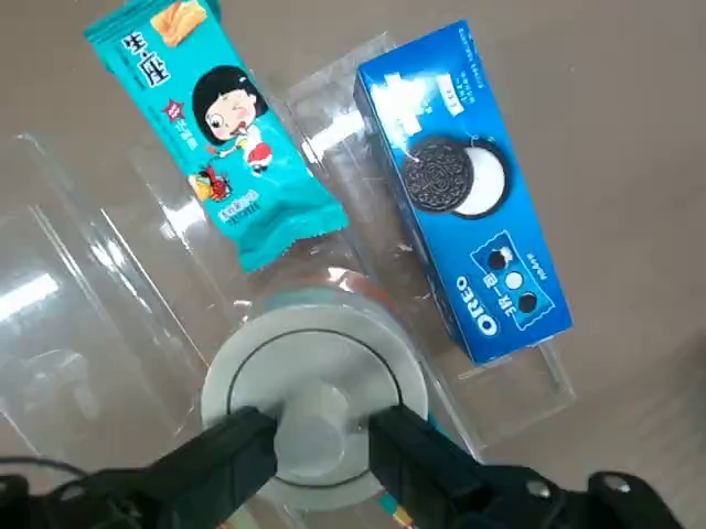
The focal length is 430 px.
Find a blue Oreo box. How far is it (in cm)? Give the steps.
Position in the image: (425, 99)
Endpoints: (404, 46), (517, 348)
Size in pixels = sqrt((517 - 404)**2 + (348 - 46)**2) = 322 px
True size ~ 17.1 cm
Distance from the camera = focal length * true size / size in pixels = 430 * 17.1 / 322 = 22.8 cm
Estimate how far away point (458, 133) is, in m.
0.219
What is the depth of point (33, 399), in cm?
31.6
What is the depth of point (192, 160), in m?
0.175
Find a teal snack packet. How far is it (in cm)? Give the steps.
Position in the image: (168, 50)
Endpoints: (172, 155), (263, 97)
Size in pixels = sqrt((263 - 172)**2 + (155 - 97)**2) = 108 px
True size ~ 4.5 cm
Distance from the camera = focal length * true size / size in pixels = 430 * 4.5 / 108 = 17.9 cm
